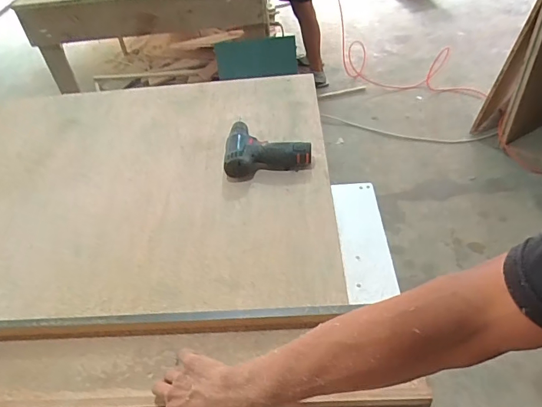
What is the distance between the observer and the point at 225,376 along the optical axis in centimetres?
46.6

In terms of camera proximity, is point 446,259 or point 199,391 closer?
point 199,391

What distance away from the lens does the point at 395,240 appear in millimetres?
1774

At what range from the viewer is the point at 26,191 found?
3.115ft

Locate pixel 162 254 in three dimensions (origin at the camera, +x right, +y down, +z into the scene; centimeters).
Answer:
(-20.0, 9.4, 79.8)

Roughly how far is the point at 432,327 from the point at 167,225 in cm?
61.5

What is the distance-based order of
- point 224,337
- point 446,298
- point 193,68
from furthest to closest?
point 193,68 → point 224,337 → point 446,298

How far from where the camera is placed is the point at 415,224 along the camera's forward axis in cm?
182.1

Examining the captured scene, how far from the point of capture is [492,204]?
1.819 m

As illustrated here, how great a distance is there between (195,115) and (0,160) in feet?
1.554

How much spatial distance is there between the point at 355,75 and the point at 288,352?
243.0cm

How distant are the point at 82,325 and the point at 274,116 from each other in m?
0.669

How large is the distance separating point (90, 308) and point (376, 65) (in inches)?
93.51

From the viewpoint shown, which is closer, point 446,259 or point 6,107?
point 6,107

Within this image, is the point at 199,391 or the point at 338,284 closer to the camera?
the point at 199,391

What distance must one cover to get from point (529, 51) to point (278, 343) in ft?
5.844

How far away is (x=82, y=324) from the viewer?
658 millimetres

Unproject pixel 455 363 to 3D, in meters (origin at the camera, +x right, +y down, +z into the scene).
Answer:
(0.152, 0.131, 0.356)

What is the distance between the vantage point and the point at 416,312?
0.349 m

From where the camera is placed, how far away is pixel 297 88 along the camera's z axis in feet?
3.691

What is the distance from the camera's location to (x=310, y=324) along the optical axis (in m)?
0.641

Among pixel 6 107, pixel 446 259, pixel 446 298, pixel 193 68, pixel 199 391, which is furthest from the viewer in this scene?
pixel 193 68

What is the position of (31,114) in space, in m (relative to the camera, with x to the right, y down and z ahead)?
(-0.628, -0.233, 1.131)
